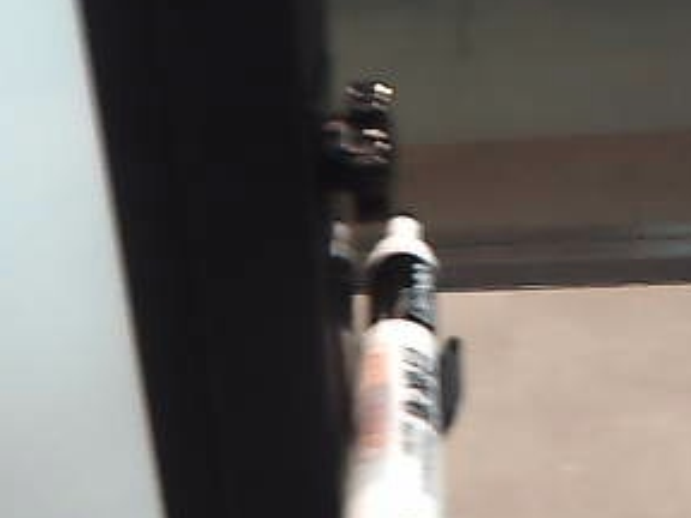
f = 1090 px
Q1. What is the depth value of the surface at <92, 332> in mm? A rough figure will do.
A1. 190 mm.

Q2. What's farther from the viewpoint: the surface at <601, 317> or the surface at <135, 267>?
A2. Probably the surface at <601, 317>.

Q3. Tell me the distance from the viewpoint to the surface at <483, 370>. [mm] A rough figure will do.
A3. About 1775 mm from the camera.

